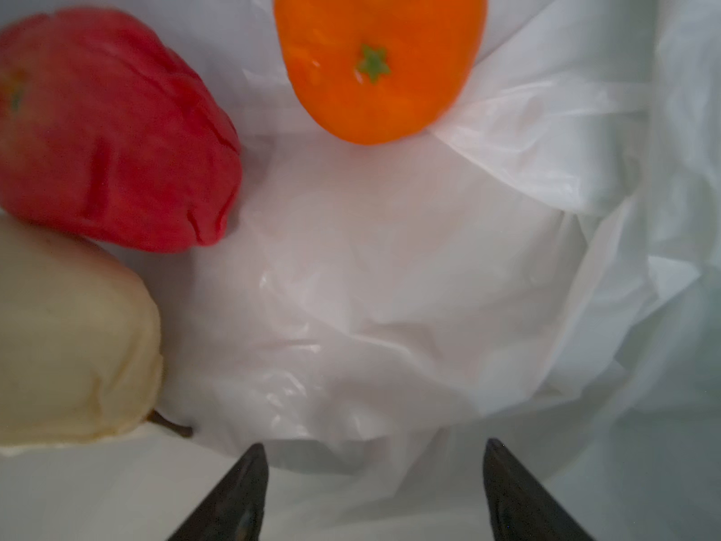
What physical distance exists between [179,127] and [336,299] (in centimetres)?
8.1

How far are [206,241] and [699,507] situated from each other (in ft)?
0.71

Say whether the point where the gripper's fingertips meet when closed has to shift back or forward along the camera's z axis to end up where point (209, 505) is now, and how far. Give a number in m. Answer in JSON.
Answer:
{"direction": "back", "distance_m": 0.024}

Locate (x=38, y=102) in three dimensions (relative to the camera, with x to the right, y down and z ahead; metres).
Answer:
(-0.089, -0.043, 0.089)

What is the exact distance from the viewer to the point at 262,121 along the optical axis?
0.15 metres

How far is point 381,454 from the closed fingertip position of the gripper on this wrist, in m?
0.04

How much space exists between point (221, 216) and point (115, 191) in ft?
0.12

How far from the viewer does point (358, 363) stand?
130 millimetres

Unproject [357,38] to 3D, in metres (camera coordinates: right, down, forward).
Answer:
(-0.001, -0.066, 0.095)

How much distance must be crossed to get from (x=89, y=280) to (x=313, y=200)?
0.09m

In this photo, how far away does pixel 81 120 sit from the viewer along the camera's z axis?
90 millimetres

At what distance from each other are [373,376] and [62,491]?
0.15m

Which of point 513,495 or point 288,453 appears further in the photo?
point 288,453

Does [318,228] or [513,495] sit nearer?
[513,495]

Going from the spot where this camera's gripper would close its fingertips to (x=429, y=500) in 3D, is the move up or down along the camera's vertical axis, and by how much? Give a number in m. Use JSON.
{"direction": "down", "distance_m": 0.034}

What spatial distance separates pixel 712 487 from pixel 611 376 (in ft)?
0.17

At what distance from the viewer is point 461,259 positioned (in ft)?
0.42

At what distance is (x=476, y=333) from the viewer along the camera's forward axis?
4.94 inches

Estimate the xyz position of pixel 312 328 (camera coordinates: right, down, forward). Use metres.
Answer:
(-0.021, 0.024, 0.134)

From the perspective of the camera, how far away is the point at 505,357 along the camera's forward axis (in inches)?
4.84

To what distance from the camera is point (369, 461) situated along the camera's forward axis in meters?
0.12

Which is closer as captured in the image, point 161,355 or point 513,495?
point 513,495

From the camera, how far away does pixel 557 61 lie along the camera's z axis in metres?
0.13

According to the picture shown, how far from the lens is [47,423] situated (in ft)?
0.33

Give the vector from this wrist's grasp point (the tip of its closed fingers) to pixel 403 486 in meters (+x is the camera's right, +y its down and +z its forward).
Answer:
(0.016, 0.030, 0.030)
